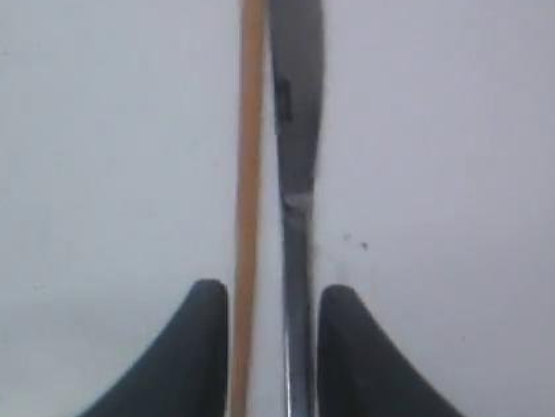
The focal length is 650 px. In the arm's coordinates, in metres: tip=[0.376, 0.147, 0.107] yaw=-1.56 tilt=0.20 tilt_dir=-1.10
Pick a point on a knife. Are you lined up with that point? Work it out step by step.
Knife: pixel (292, 74)
Where the gripper would land: (224, 207)
Gap right in the image ≈ 0.021 m
Gap up in the image ≈ 0.043 m
Image right, in the arm's axes = (cos(yaw), sin(yaw)) = (cos(-1.56), sin(-1.56)) = (0.011, -1.000)
Image up, in the arm's axes = (-sin(yaw), cos(yaw)) = (1.000, 0.011)
Move = gap right × image right + gap up × image up = 0.021 × (0.011, -1.000) + 0.043 × (1.000, 0.011) = (0.043, -0.021) m
New position = tip + move = (0.376, 0.147) + (0.043, -0.021) = (0.419, 0.126) m
Length of the move = √(0.043² + (-0.021)²) = 0.048 m
Lined up (within 0.02 m)? 0.048 ≥ 0.02, so no
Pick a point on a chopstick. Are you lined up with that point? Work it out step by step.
Chopstick: pixel (251, 101)
Where the gripper would land: (224, 207)
Gap right in the image ≈ 0.008 m
Gap up in the image ≈ 0.035 m
Image right, in the arm's axes = (cos(yaw), sin(yaw)) = (cos(-1.56), sin(-1.56)) = (0.011, -1.000)
Image up, in the arm's axes = (-sin(yaw), cos(yaw)) = (1.000, 0.011)
Move = gap right × image right + gap up × image up = 0.008 × (0.011, -1.000) + 0.035 × (1.000, 0.011) = (0.035, -0.008) m
New position = tip + move = (0.376, 0.147) + (0.035, -0.008) = (0.411, 0.139) m
Length of the move = √(0.035² + (-0.008)²) = 0.036 m
Lined up (within 0.02 m)? 0.036 ≥ 0.02, so no
